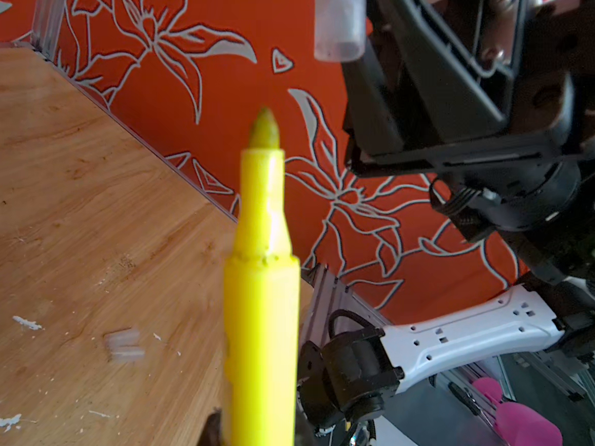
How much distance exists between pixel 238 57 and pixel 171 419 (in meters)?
0.55

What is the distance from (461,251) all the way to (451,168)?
0.57 m

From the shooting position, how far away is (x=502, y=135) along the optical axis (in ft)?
0.44

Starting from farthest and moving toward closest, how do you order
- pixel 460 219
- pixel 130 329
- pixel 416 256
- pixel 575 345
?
pixel 416 256
pixel 575 345
pixel 130 329
pixel 460 219

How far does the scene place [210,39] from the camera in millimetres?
617

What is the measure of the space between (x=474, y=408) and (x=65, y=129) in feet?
3.00

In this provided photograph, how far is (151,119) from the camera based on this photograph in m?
0.70

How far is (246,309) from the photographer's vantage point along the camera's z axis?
0.06m

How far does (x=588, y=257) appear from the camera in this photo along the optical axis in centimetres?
23.6

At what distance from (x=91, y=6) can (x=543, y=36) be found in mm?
771

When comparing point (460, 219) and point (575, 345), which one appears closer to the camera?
point (460, 219)

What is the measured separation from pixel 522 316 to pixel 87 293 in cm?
50.3

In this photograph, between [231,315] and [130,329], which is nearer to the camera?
[231,315]

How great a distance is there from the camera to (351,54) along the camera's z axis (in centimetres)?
11.4

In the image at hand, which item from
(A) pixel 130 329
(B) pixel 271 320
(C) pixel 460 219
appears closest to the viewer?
(B) pixel 271 320

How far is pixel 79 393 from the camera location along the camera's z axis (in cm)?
31.0

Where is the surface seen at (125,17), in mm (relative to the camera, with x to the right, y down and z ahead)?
(-332, -367, 630)

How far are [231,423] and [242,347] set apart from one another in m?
0.01

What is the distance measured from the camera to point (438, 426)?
646 mm

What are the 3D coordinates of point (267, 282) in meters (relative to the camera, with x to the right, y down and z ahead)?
(-0.006, 0.010, 0.061)

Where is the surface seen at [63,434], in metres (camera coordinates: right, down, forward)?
(-0.215, 0.182, 0.282)

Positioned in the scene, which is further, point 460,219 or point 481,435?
point 481,435

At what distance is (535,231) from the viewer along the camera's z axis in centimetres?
24.7
